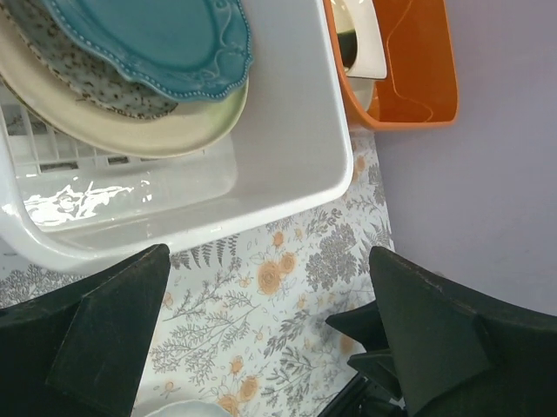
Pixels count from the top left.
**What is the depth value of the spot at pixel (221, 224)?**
~21.3 cm

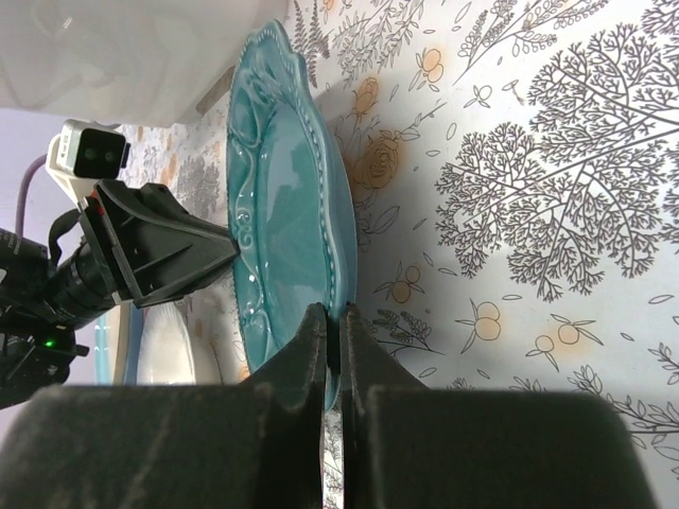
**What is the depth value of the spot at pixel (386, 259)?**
~20.5 cm

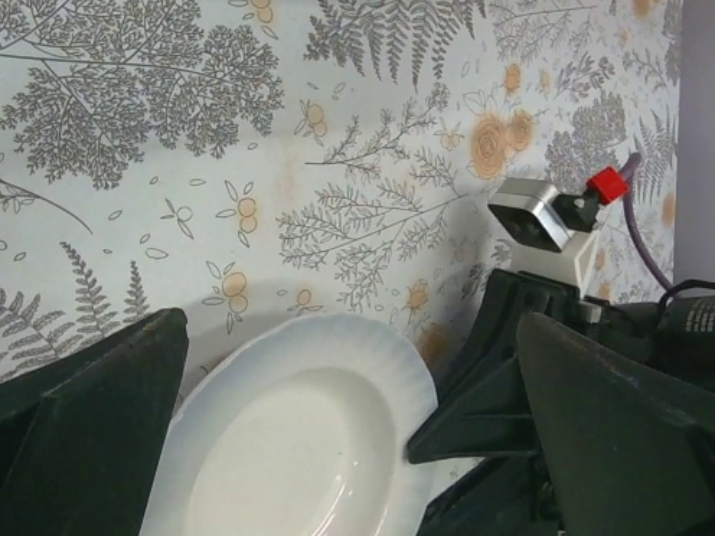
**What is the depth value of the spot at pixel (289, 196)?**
~28.0 cm

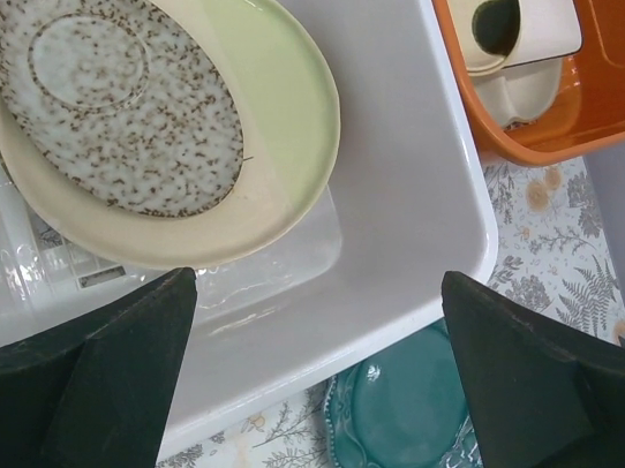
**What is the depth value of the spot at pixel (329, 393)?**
~37.8 cm

